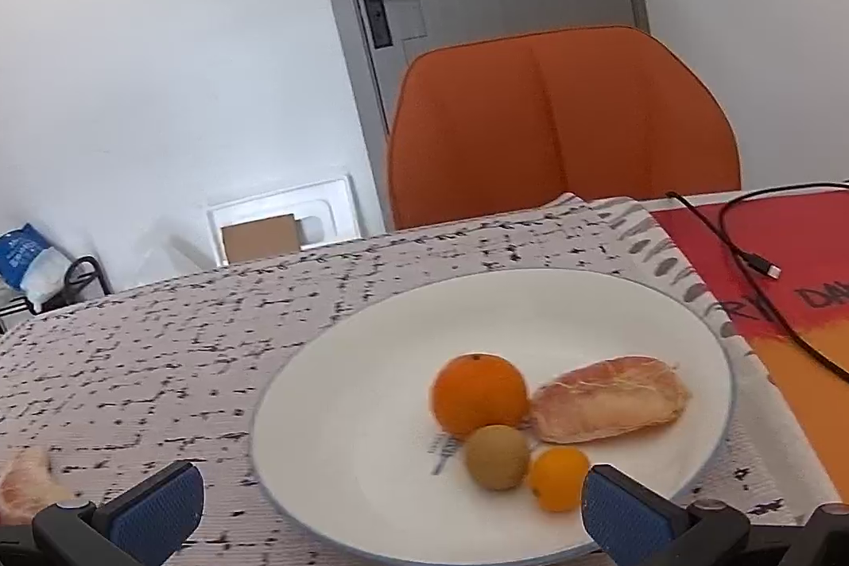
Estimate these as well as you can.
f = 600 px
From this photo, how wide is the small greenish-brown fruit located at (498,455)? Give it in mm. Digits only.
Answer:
26
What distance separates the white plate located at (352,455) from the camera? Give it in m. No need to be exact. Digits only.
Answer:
0.27
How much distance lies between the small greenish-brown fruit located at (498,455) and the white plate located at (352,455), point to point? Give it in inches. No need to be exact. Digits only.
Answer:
3
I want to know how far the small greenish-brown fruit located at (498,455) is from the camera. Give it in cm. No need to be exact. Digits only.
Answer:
23
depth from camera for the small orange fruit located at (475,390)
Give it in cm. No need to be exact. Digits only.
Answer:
25
